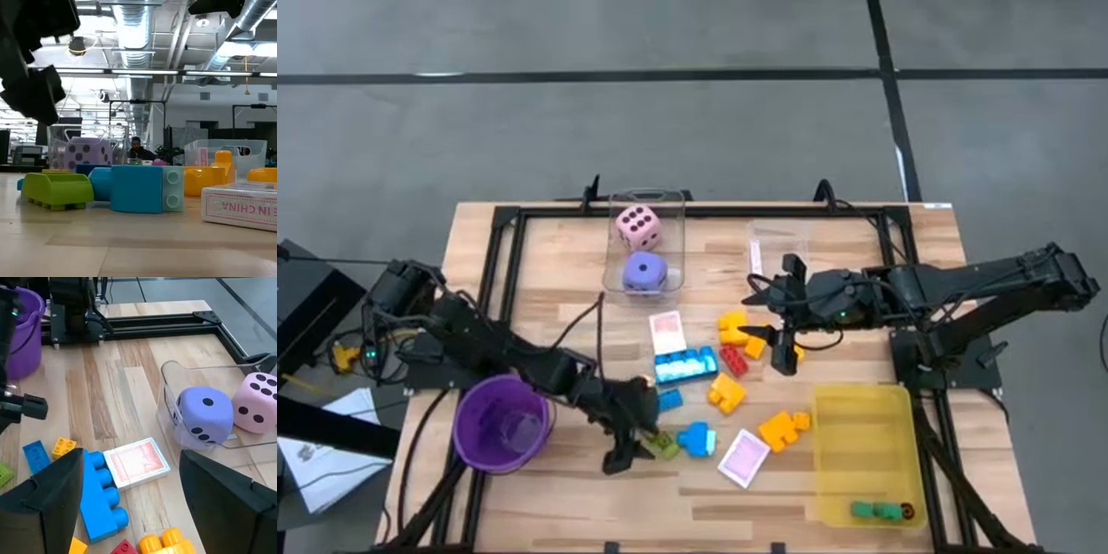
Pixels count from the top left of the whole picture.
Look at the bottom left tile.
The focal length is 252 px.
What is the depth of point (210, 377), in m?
0.47
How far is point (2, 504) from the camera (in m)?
0.06
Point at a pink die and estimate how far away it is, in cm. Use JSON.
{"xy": [262, 398], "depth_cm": 41.2}
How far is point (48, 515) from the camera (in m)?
0.06
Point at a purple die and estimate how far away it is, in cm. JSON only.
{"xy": [205, 414], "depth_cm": 38.0}
